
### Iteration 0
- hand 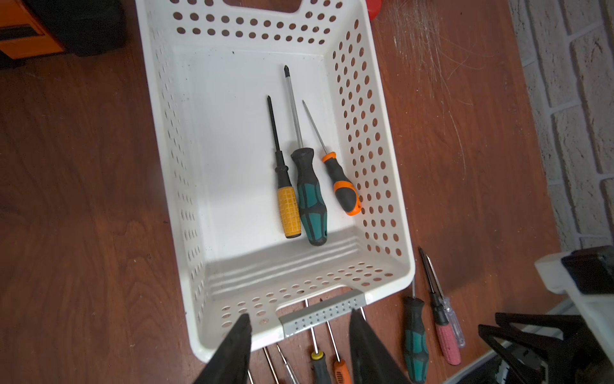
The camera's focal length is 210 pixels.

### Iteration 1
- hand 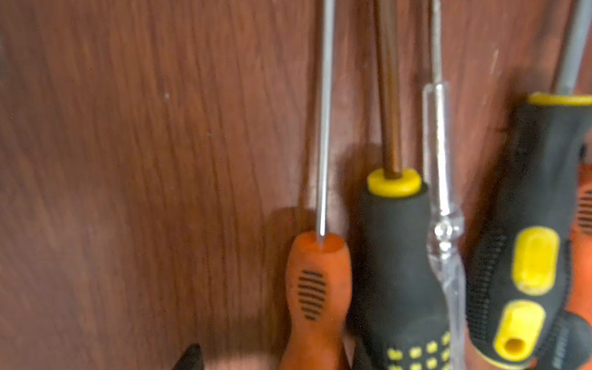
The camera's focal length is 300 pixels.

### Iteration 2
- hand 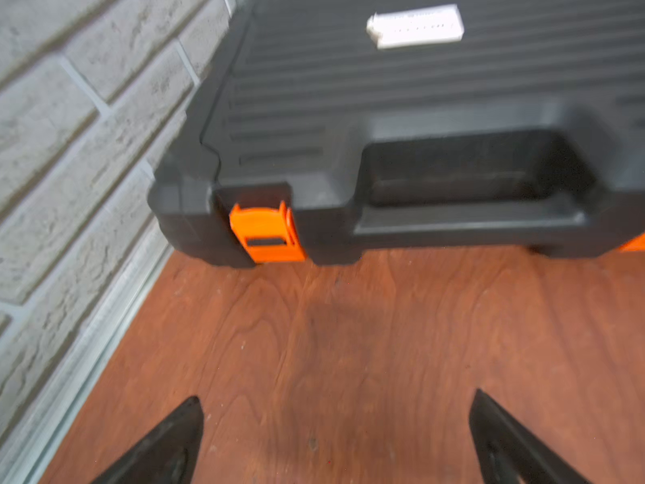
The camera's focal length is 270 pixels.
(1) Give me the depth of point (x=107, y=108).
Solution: approx. 237 millimeters
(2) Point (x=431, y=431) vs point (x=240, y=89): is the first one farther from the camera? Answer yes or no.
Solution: no
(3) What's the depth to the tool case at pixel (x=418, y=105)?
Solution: approx. 156 millimeters
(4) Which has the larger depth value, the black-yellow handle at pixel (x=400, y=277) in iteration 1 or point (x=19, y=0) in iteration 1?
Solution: the black-yellow handle at pixel (x=400, y=277) in iteration 1
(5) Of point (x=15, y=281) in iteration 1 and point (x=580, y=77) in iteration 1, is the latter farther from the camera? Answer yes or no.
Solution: yes
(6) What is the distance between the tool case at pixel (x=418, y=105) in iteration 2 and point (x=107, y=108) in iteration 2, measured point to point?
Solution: approx. 246 millimeters
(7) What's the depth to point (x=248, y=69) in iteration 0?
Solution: approx. 261 millimeters
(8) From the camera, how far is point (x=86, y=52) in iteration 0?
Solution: approx. 199 millimeters
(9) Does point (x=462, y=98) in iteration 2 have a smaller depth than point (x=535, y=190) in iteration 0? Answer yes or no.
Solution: yes
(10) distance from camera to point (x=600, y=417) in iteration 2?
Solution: approx. 129 millimeters
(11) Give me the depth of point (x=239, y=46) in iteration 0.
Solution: approx. 256 millimeters
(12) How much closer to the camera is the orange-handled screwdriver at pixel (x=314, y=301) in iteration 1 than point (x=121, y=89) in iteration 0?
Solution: 132 millimeters
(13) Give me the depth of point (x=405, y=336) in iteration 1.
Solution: approx. 87 millimeters
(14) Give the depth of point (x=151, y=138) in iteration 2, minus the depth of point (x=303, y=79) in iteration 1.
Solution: 197 millimeters
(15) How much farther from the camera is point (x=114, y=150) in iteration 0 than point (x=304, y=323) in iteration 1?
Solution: 124 millimeters
